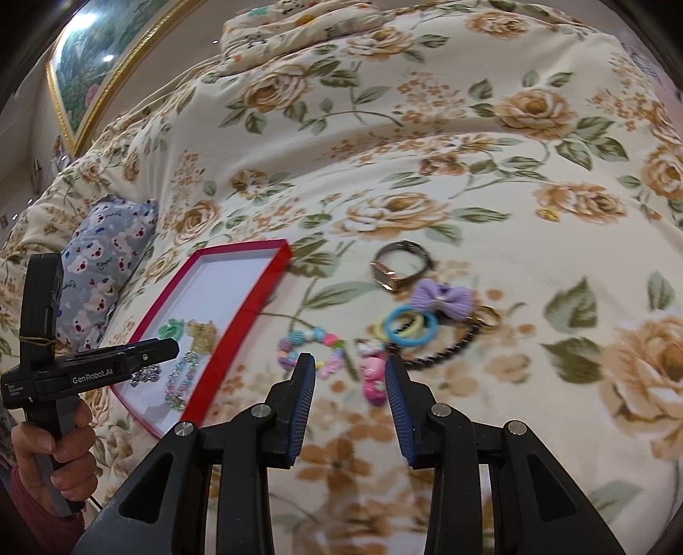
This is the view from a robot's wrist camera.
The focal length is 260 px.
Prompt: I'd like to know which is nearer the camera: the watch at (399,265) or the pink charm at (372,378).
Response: The pink charm is nearer the lens.

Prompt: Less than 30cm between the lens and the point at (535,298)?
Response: Yep

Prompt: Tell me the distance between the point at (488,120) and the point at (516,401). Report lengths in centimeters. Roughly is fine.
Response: About 52cm.

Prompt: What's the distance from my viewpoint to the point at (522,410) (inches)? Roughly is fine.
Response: 5in or so.

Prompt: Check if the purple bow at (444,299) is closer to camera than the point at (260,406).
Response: Nope

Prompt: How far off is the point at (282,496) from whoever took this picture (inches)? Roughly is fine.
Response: It's about 5in away.

